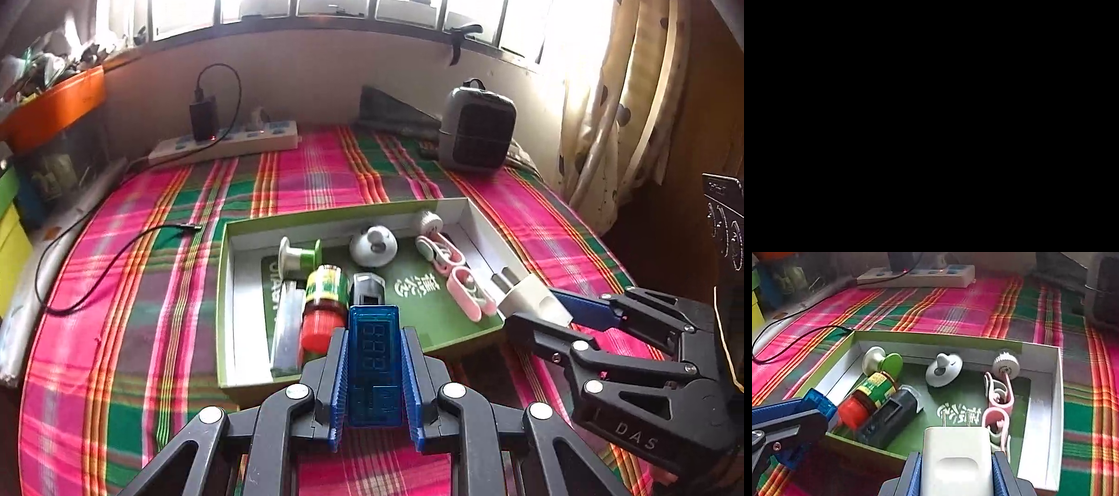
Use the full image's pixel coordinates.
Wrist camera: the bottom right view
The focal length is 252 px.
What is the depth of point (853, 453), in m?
0.184
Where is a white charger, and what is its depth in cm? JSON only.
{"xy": [956, 469], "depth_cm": 10.7}
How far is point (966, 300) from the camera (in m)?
0.400
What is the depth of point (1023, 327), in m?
0.324
